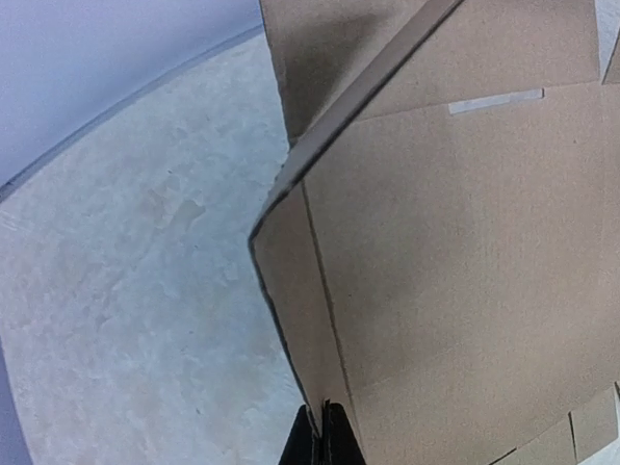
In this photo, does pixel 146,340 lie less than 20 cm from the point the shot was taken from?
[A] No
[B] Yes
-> A
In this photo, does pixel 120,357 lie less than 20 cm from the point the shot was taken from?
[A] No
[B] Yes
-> A
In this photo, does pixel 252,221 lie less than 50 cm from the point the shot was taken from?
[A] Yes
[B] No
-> A
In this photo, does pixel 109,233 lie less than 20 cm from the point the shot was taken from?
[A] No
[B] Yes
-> A
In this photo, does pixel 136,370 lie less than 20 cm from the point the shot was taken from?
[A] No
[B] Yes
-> A
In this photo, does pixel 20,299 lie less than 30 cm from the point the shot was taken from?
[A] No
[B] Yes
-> A
